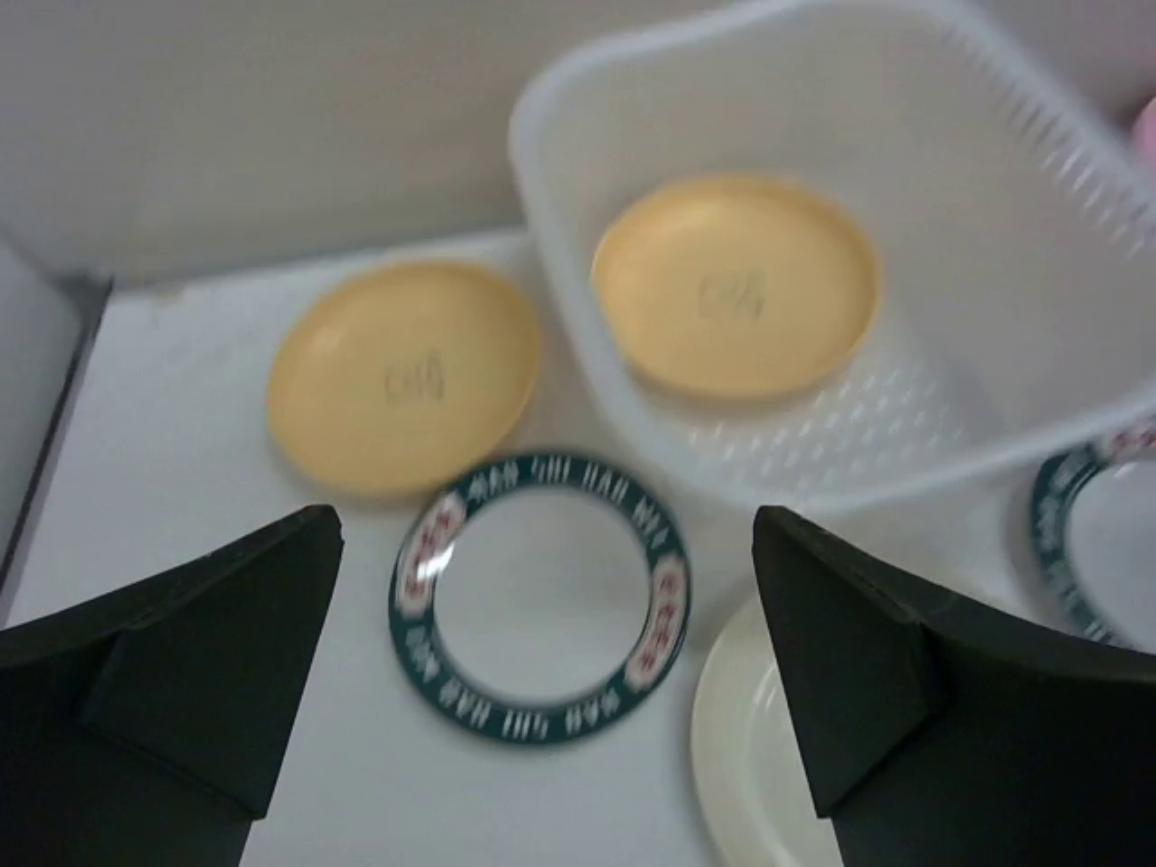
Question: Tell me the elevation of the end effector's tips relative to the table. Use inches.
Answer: 10.8

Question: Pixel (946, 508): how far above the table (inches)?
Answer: 0.0

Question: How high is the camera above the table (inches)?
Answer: 16.2

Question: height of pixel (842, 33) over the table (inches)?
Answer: 4.7

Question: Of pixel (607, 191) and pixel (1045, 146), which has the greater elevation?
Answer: pixel (1045, 146)

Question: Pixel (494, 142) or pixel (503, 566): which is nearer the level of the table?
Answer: pixel (503, 566)

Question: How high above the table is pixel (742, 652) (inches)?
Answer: 0.6

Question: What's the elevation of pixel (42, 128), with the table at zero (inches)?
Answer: 5.1

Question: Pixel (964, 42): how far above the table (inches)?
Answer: 5.3

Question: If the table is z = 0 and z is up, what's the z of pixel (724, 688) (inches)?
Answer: 0.6

